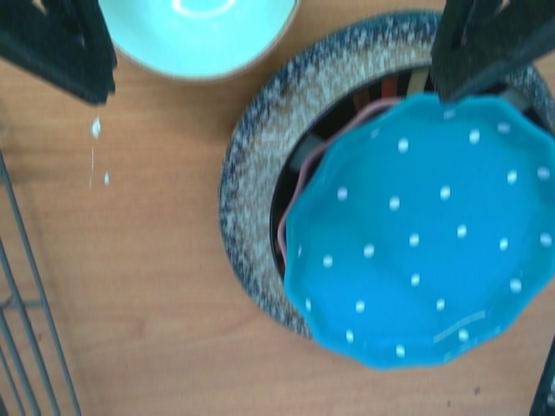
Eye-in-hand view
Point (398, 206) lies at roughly 23 cm from the camera.
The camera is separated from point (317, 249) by 23 cm.
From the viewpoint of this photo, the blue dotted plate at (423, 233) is 23 cm away.
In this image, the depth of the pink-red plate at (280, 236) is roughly 22 cm.
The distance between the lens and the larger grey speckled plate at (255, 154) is 25 cm.
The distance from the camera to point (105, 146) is 25 cm.
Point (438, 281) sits 25 cm from the camera.
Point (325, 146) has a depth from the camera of 21 cm.
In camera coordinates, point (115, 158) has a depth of 25 cm.
